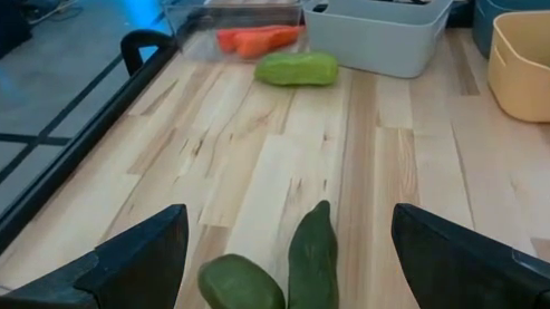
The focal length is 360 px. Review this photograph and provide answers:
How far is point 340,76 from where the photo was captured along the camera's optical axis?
0.55 m

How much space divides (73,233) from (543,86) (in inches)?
20.30

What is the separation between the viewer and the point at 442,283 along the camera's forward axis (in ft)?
0.27

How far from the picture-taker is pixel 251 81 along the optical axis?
22.16 inches

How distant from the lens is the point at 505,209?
345mm

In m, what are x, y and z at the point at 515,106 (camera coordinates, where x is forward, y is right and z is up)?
(0.430, 0.278, 0.055)

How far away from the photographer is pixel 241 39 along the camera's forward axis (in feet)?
1.96

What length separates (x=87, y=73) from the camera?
8.302ft

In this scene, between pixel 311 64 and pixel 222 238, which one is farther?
pixel 311 64

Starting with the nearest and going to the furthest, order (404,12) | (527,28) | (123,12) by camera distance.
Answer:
(527,28), (404,12), (123,12)

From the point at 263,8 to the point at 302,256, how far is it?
525mm

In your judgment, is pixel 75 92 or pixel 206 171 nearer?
pixel 206 171

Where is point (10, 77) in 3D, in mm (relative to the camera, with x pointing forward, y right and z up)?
(2601, -1988, 579)

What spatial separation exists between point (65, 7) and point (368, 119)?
4.26 meters

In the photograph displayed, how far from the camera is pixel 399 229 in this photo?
0.10m

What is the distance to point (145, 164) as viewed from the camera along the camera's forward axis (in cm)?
43.4

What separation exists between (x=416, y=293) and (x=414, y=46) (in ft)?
1.50

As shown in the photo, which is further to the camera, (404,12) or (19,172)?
(19,172)

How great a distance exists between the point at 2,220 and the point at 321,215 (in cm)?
33.1

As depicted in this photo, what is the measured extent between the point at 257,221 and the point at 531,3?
0.57 meters

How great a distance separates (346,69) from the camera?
0.56 m

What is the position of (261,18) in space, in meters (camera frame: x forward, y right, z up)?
(0.685, -0.026, 0.257)

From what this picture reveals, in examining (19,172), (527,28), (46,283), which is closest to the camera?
(46,283)
